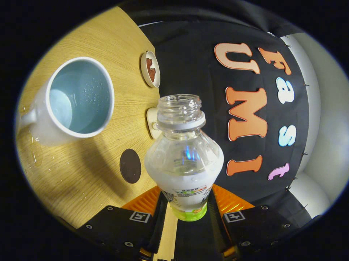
camera-to-uncapped bottle at (x=184, y=155) distance = 7.8 cm
camera-to-pixel (x=149, y=83) distance = 46.4 cm
camera-to-pixel (x=161, y=80) distance = 65.2 cm
camera-to-dark round coaster at (x=130, y=166) distance = 30.3 cm
camera-to-pixel (x=253, y=149) distance = 65.9 cm
camera-to-pixel (x=120, y=134) distance = 29.7 cm
distance the uncapped bottle at (x=184, y=155) to the dark round coaster at (x=130, y=166) = 27.8 cm
pixel (x=139, y=191) or pixel (x=280, y=156) farther away = pixel (x=280, y=156)
